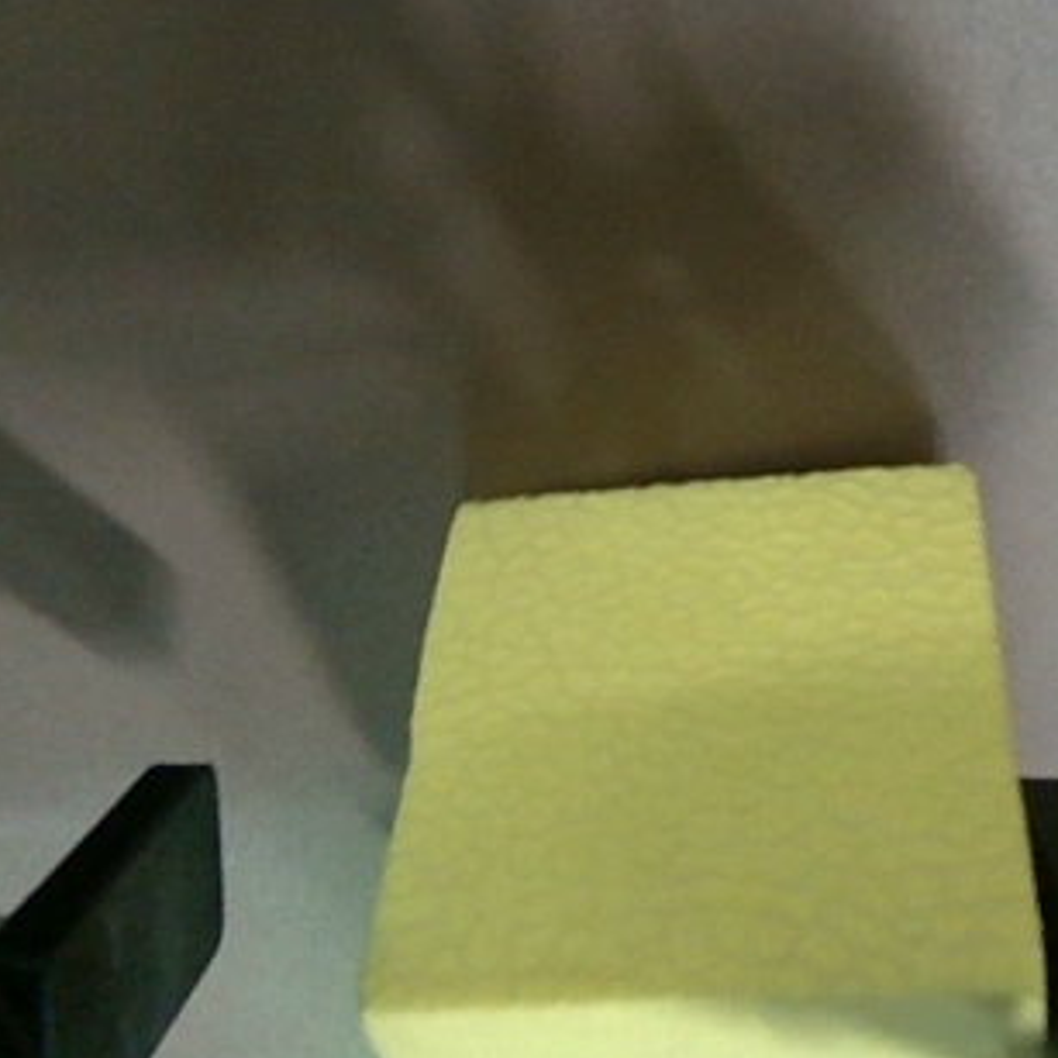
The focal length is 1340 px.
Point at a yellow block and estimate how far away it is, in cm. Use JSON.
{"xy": [708, 908], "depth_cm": 10.8}
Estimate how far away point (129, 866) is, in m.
0.128
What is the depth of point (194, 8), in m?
0.116
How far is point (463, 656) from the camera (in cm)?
13.1
